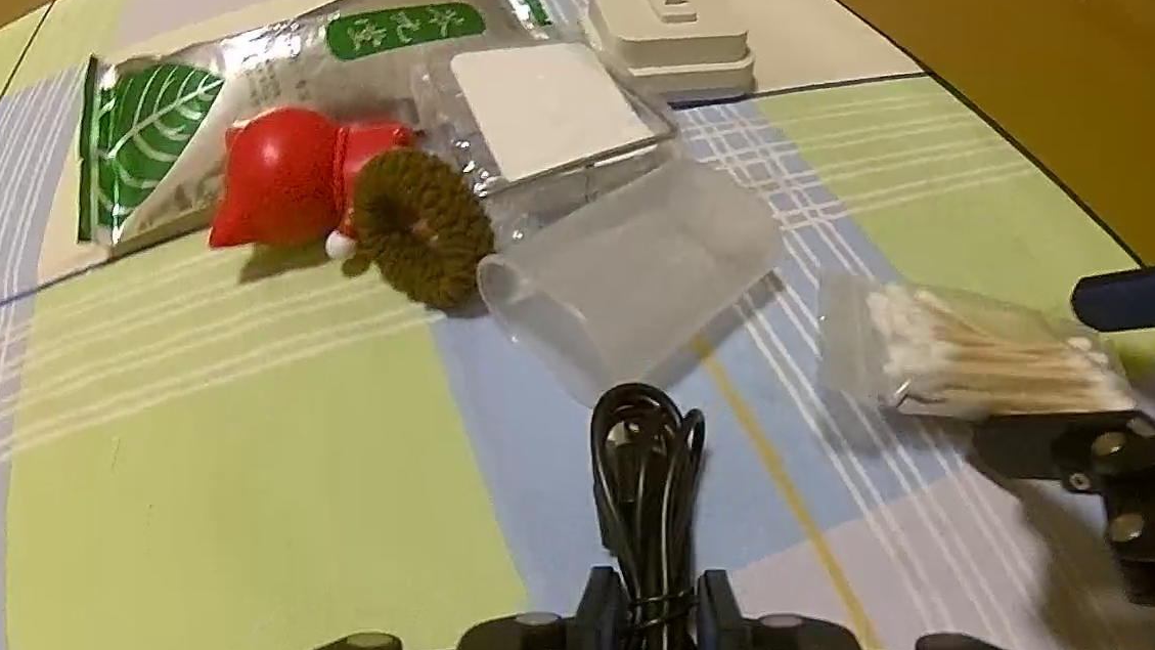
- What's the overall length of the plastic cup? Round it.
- 8 centimeters.
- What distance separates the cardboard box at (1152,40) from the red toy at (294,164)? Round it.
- 29 centimeters.
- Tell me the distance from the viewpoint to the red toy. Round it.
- 20 centimeters.
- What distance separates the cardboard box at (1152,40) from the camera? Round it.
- 21 centimeters.
